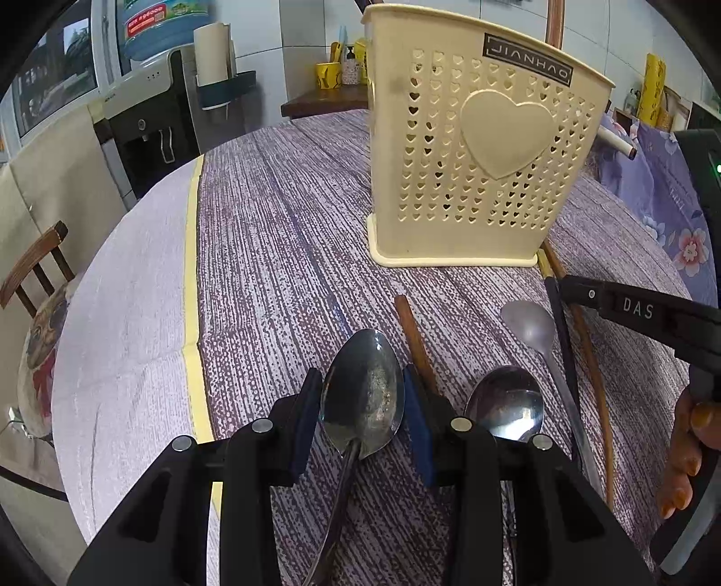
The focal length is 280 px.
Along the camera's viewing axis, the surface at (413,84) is 0.090 m out.
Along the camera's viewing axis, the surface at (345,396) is 0.116 m out.
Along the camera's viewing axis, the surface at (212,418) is 0.116 m out.
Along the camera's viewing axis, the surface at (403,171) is 0.128 m out.
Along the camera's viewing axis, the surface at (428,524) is 0.087 m out.
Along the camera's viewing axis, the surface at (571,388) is 0.121 m out.
